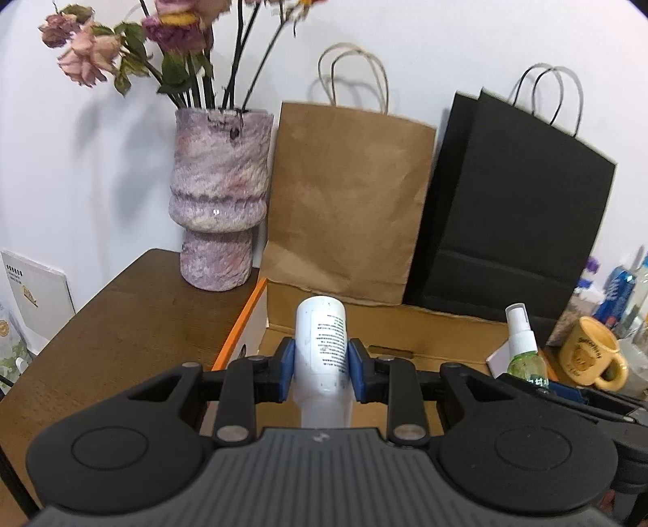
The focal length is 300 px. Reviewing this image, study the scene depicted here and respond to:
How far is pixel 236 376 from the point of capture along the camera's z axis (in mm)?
86

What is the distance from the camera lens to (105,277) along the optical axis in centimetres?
55.9

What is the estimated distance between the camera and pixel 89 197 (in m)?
0.47

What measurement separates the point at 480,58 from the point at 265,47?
1.026 ft

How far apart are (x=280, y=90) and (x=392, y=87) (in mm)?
157

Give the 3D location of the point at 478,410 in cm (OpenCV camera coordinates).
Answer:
(4.0, 3.6, 6.4)

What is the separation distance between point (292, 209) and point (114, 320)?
0.905 feet

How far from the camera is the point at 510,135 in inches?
10.87

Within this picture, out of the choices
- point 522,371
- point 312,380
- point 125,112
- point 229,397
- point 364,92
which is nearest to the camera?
point 229,397

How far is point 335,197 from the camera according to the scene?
37.6 centimetres

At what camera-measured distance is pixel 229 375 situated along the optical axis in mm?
87

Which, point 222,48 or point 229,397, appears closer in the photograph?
point 229,397

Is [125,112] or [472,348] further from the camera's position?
[125,112]

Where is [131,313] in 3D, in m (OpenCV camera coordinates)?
(-0.244, 0.054, 0.327)

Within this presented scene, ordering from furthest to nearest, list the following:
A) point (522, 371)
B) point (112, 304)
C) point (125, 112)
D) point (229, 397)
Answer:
point (125, 112), point (112, 304), point (522, 371), point (229, 397)

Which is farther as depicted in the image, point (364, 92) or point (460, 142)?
point (364, 92)

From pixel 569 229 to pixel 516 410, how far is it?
38.8cm

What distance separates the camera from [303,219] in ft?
1.30

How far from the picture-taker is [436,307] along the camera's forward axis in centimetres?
37.6

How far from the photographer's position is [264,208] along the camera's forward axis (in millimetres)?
389

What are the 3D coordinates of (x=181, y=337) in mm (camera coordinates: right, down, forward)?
(-162, 76, 316)

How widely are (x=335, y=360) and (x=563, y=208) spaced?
37.4 cm

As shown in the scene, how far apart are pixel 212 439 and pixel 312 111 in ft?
1.24
